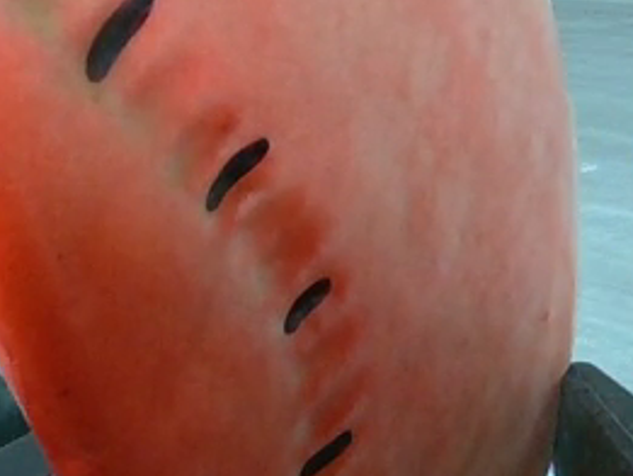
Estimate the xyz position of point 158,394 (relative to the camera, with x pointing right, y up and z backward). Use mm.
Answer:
(-13, -13, -80)

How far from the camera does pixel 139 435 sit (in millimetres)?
81

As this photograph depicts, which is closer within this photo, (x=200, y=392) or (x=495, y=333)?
(x=200, y=392)

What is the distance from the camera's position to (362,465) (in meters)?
0.100

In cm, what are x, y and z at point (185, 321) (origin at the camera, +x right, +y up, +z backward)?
(-1.1, -0.7, -8.0)

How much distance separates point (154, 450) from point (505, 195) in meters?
0.050

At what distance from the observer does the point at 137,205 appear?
0.243ft

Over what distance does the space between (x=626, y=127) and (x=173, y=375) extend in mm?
329

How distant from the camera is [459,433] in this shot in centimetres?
11.2

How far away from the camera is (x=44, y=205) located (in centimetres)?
6.9

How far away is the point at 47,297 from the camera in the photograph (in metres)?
0.071

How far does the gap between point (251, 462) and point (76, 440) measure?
0.017m

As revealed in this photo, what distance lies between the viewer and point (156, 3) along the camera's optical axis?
2.85 inches

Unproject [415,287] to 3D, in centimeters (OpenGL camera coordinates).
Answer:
(1.1, -0.5, -10.0)

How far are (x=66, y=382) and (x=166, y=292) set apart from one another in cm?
1.0

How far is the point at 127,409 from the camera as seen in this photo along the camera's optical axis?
0.079 metres

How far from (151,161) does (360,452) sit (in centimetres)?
4.1

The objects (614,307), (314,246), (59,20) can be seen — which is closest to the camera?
(59,20)

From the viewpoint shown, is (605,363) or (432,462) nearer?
(432,462)

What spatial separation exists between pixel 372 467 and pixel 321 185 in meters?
0.033

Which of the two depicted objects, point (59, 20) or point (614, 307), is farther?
point (614, 307)

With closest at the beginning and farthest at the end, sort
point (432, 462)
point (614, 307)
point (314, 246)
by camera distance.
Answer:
point (314, 246)
point (432, 462)
point (614, 307)

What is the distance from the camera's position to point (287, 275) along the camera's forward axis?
0.284 feet
